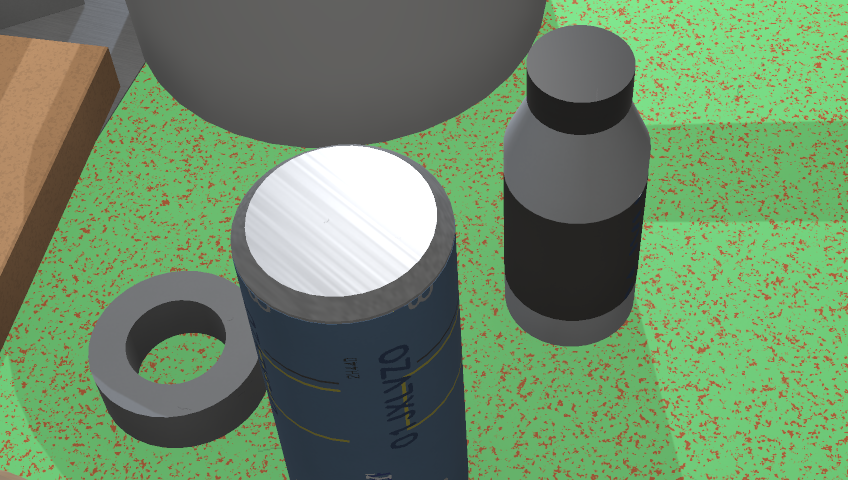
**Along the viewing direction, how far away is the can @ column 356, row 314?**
12.7 inches

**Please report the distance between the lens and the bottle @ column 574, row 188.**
16.1 inches

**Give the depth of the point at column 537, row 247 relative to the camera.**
17.1 inches

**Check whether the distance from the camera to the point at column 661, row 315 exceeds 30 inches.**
no

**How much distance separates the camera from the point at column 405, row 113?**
20.4 inches

